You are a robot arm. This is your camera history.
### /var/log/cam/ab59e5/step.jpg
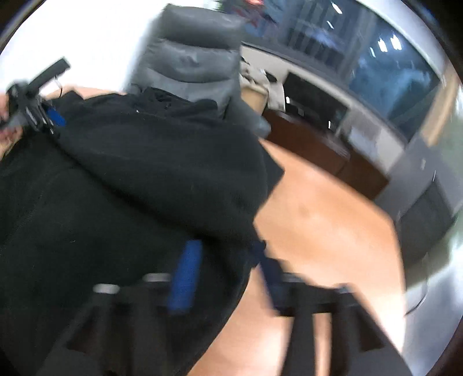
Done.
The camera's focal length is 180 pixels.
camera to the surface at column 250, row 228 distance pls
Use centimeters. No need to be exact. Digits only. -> 17
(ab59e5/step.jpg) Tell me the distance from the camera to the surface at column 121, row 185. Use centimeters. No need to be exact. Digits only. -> 18
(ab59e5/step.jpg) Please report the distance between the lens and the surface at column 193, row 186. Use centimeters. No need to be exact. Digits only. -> 19
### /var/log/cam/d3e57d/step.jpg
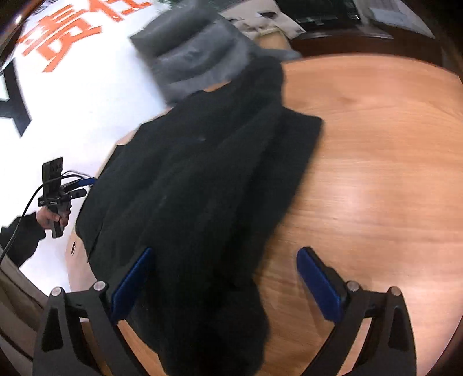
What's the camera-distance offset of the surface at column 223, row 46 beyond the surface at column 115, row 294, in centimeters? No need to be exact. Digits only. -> 69
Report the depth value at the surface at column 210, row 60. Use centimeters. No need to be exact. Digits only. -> 79
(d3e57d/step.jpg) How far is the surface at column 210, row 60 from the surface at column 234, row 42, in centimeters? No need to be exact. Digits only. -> 20
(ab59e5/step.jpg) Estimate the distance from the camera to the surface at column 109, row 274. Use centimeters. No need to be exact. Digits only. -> 12
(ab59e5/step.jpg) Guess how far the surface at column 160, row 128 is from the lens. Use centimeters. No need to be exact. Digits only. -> 26
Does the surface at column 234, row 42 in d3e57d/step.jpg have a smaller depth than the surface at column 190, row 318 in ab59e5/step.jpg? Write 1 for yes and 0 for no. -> 0
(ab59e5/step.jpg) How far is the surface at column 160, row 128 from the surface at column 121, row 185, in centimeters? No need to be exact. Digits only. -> 13
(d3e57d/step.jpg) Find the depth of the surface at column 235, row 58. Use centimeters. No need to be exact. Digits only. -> 81
